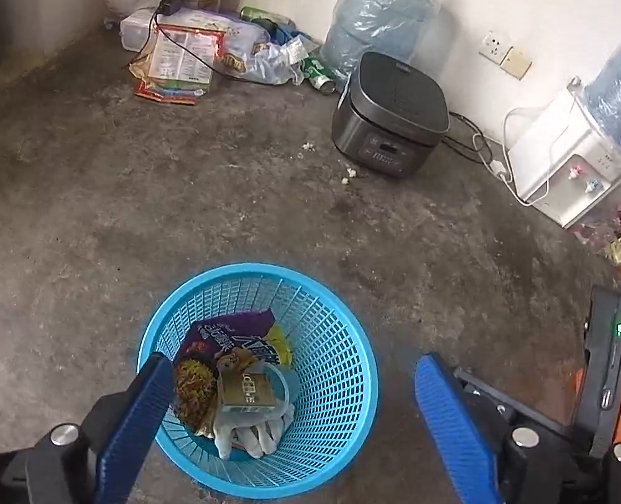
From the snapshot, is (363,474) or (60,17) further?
(60,17)

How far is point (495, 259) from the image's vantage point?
903 millimetres

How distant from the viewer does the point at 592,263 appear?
43.18 inches

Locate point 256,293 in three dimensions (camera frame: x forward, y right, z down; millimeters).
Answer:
(465, -66, 51)

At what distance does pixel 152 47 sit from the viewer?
2.671 feet

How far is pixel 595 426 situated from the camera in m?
0.132

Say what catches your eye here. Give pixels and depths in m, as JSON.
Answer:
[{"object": "floor", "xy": [41, 243], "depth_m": 0.558}, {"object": "blue basket", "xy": [340, 342], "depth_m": 0.453}, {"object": "gold packet", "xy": [247, 390], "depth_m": 0.530}]

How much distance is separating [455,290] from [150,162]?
2.317 feet

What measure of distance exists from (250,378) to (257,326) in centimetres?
10.4

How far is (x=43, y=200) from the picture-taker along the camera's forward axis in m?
0.596

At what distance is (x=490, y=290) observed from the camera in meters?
0.838

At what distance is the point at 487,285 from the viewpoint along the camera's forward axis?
84.4 centimetres

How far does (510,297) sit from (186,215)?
2.524 feet

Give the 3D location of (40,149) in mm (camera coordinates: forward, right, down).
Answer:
(646, -573, -225)

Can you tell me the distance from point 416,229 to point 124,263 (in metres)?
0.621

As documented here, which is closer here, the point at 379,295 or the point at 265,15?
the point at 379,295

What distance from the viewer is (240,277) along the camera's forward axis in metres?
0.443

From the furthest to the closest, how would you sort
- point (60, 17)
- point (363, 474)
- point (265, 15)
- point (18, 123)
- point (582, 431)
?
point (265, 15) → point (60, 17) → point (18, 123) → point (363, 474) → point (582, 431)
